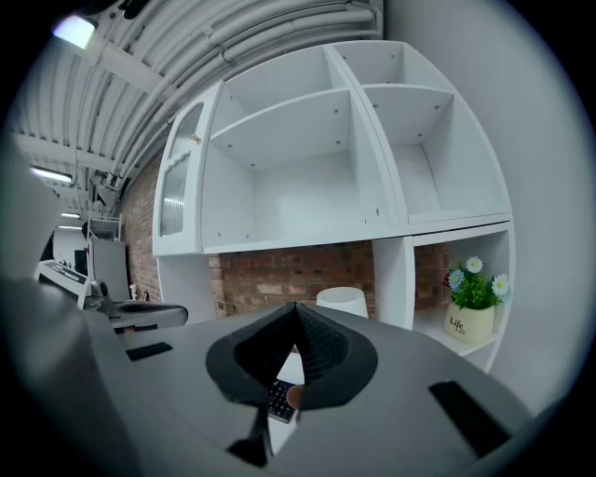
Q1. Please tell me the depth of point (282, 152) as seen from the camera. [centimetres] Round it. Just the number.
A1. 43

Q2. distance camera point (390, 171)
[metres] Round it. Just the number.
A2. 0.19

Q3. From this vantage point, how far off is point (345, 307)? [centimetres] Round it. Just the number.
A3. 26

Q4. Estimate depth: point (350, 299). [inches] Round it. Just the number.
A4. 11

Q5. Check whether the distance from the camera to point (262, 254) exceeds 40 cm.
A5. yes

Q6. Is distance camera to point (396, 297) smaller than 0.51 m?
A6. yes

